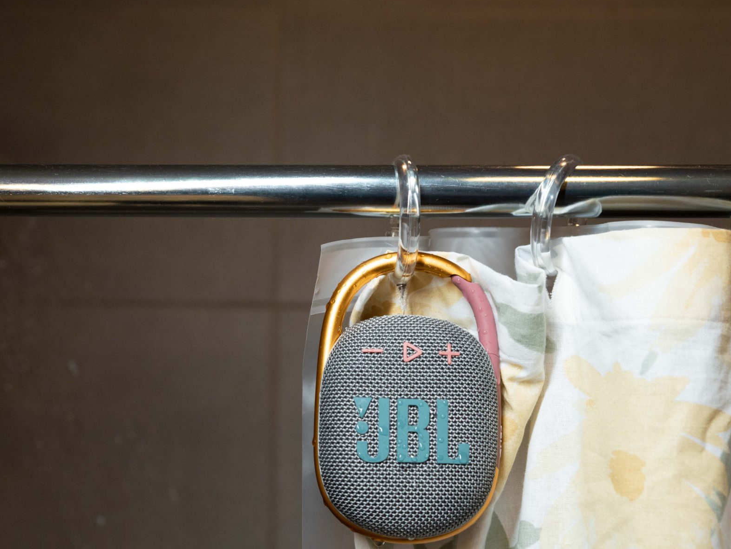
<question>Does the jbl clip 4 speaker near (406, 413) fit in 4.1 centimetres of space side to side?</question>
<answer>no</answer>
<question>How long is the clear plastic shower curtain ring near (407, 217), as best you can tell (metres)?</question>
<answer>I'd say 0.06 metres.</answer>
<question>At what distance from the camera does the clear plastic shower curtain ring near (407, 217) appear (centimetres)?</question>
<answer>About 49 centimetres from the camera.</answer>
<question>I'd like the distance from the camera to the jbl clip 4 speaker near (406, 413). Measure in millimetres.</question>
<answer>Estimated at 461 millimetres.</answer>
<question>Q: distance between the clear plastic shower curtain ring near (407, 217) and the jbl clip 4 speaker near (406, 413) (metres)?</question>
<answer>Close to 0.09 metres.</answer>
